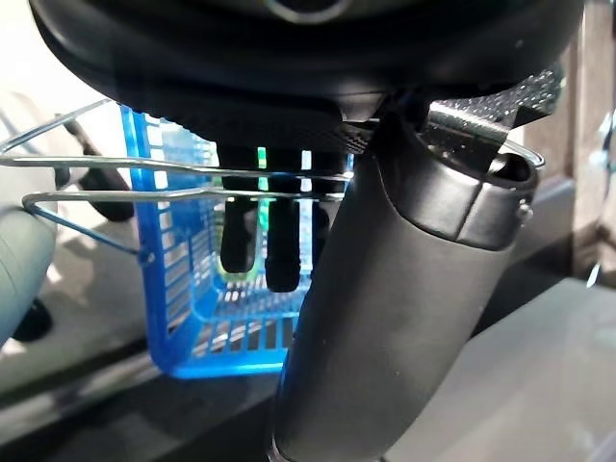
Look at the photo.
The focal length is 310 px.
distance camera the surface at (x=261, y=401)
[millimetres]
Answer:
~632 millimetres.
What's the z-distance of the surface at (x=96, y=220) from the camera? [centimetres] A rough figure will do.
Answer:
~54 centimetres.
